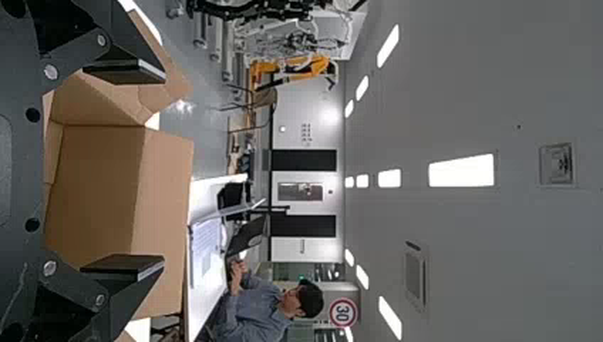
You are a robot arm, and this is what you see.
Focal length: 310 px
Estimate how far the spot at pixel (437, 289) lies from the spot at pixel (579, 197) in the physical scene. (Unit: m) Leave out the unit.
2.153
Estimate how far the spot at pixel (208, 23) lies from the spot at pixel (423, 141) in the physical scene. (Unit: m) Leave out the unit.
2.976
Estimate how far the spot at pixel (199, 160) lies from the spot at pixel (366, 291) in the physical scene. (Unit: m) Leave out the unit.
5.110
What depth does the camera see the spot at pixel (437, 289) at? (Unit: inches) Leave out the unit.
139.3
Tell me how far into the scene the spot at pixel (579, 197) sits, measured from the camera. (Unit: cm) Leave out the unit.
177.3
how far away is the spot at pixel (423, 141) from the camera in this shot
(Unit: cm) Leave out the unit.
398.2
